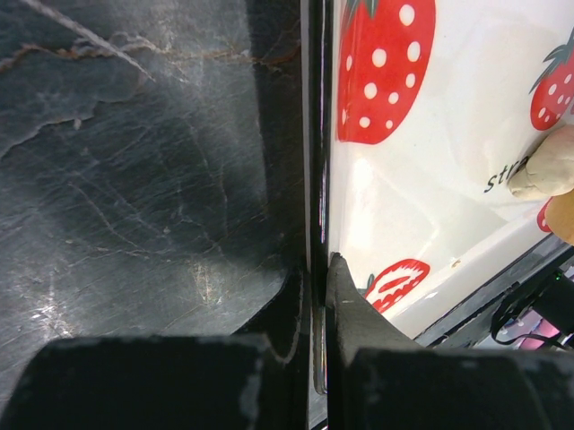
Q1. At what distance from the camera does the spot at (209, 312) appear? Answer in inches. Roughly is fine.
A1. 5

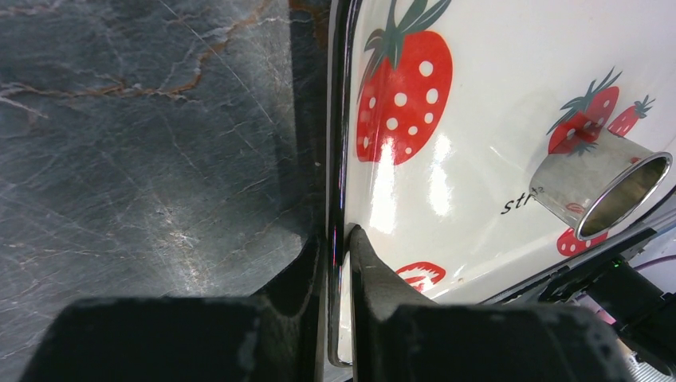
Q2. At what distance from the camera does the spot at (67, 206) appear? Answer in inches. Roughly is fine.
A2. 4

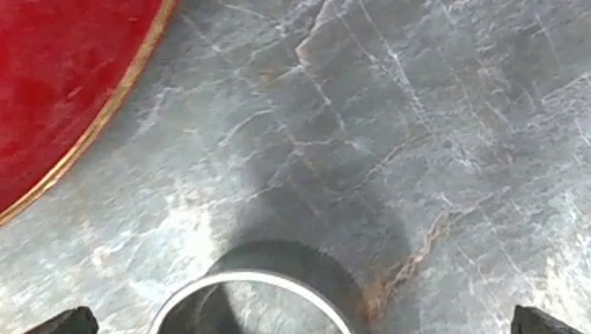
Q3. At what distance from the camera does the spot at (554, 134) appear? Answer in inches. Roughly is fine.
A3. 8

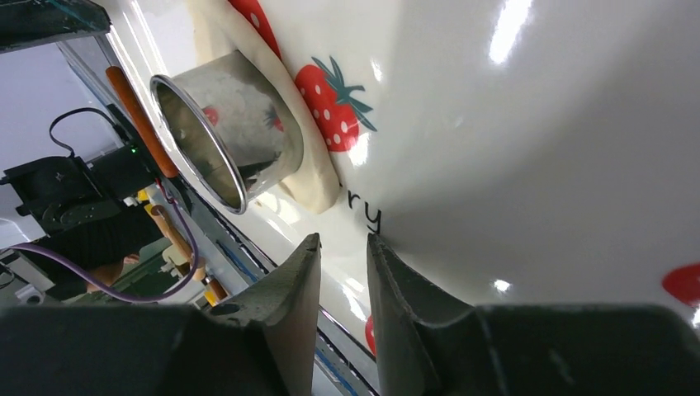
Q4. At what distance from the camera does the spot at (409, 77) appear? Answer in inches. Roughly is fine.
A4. 4

